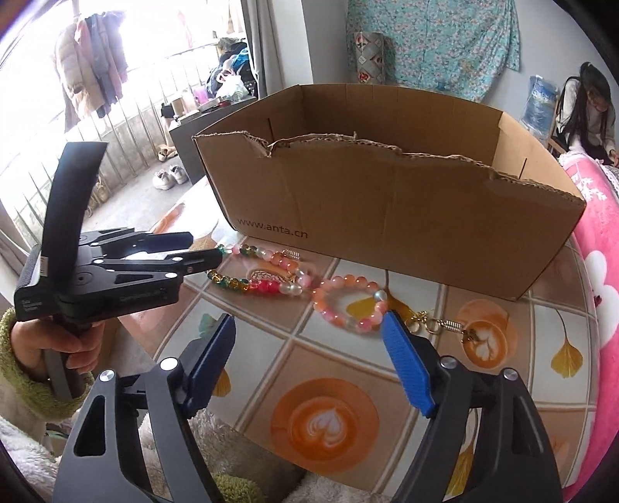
1. distance from the open cardboard box @ (x=386, y=217) to pixel (x=123, y=173)? Give it in cm. Round it. Reply in plain English.
Roughly 246 cm.
2. Camera-to-tiled-pattern cloth @ (x=329, y=387) range? Give it in cm. Round it. Reply in plain English.
14 cm from the camera.
3. Estimate the distance that separates pixel (x=148, y=307) and the tiled-pattern cloth @ (x=329, y=387). Give it in cm. Round it. Reply in plain English.
It comes to 12 cm.
4. Between pixel (x=236, y=209) and pixel (x=148, y=307), which is nearer the lens? Reply in plain English.
Pixel (x=148, y=307) is in front.
5. Is pixel (x=123, y=173) set back farther from the camera than the open cardboard box @ (x=386, y=217)? Yes or no?
yes
